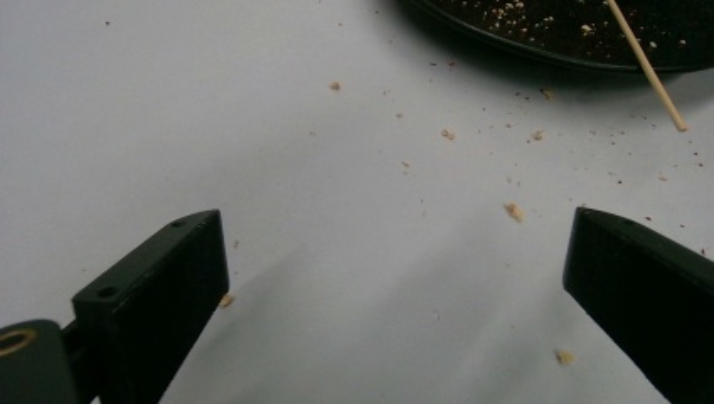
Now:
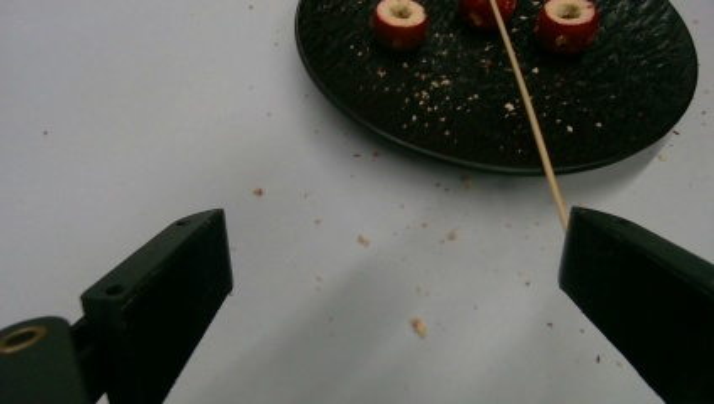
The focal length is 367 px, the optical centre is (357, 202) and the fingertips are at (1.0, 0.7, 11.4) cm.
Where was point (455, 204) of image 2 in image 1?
[536, 111]
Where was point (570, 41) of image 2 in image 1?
out of view
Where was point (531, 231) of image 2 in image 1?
[617, 138]
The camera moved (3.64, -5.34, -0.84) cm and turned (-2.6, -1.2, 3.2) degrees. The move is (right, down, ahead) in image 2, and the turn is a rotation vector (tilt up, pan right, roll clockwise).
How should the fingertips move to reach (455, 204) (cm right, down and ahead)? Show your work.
Match in image 1: (536, 111)
Lens distortion: small
With the camera's turn undone = (536, 111) rotated by (2.6, 1.2, -3.2) degrees = (542, 82)
Shift in y = 82 - 204 = -122 px
Pixels from centre = 82 - 202 = -120 px
Depth = (focal length * move down - pixels from centre * move ahead) / shift = (367 * (-5.34) - (-120) * (-0.84)) / (-122) = (-1959.78 - 100.8) / (-122) = -2060.58 / (-122) = 16.9 cm
Right of the camera = (x - centre x) * depth / focal length = (455 - 357) * 16.9 / 367 = 4.5 cm
Down from the camera = (y - centre y) * depth / focal length = (204 - 202) * 16.9 / 367 = 0.1 cm
From the fingertips = (right, down, depth) - fingertips = (4.5, 0.1, 16.9) - (1.0, 0.7, 11.4) = (3.5, -0.6, 5.5) cm
If I closed now, would that point be between the fingertips? no
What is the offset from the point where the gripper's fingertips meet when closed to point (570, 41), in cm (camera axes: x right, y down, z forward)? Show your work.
Match in image 1: out of view, so can't triangulate
Estimated depth ≈ 19.1 cm
Right of the camera ≈ 11.2 cm
Down from the camera ≈ -8.5 cm
From the fingertips = (right, down, depth) - fingertips = (11.2, -8.5, 19.1) - (1.0, 0.7, 11.4) = (10.2, -9.2, 7.7) cm
If I closed now, would that point be between the fingertips? no
